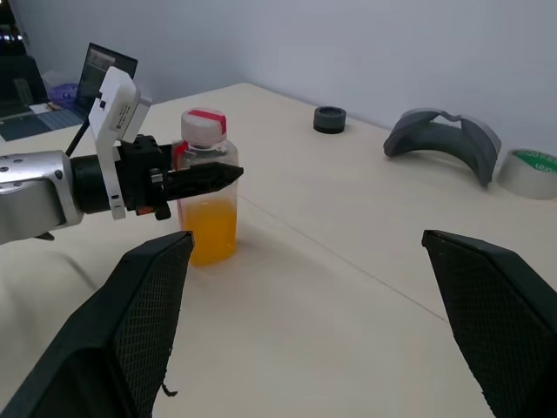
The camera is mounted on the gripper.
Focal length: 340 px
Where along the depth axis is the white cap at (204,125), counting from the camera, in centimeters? The camera is 30.1 cm from the white cap at (204,125).
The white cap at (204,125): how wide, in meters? My estimate is 0.040 m.
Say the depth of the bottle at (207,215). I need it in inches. 13.7 in from the camera.
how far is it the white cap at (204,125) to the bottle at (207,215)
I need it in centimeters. Looks like 9.3 cm.
